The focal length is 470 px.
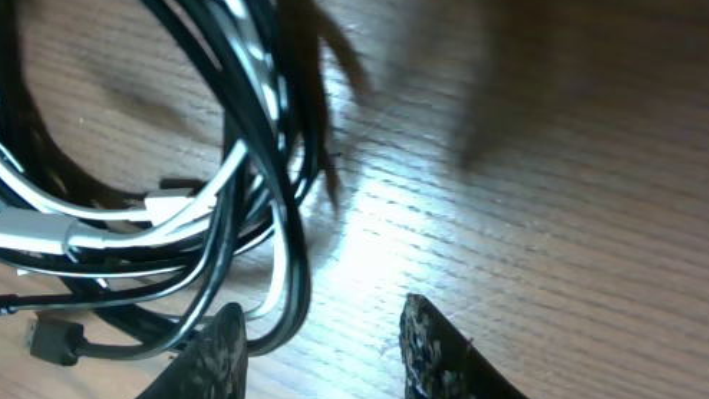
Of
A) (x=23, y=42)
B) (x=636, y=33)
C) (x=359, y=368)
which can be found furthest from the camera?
(x=359, y=368)

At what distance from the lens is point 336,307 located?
145mm

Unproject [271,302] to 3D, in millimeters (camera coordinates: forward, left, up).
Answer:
(134, 24, -30)

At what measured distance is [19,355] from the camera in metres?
0.206

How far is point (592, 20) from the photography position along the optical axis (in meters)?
0.091

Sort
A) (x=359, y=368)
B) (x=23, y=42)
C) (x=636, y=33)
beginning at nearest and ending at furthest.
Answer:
1. (x=636, y=33)
2. (x=23, y=42)
3. (x=359, y=368)

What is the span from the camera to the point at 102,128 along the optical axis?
128mm

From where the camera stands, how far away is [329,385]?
0.541ft

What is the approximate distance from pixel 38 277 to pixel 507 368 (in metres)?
0.171

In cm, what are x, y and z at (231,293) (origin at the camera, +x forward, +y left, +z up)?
(15.2, 4.1, -3.1)

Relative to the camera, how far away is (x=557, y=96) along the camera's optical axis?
0.100 meters

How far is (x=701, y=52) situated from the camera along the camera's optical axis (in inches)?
3.57

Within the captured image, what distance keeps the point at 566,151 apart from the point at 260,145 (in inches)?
2.65

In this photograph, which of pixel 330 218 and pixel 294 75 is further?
pixel 330 218

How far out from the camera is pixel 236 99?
0.102 meters

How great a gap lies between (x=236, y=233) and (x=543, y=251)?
78mm

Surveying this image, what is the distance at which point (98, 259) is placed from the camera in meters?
0.137

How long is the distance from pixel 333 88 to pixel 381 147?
18 mm

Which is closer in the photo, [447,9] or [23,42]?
[447,9]

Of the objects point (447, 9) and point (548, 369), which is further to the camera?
point (548, 369)

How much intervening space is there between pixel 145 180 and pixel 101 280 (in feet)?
0.130

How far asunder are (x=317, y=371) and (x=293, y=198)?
0.078 meters

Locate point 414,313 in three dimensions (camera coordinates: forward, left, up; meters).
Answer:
(0.089, -0.011, -0.021)
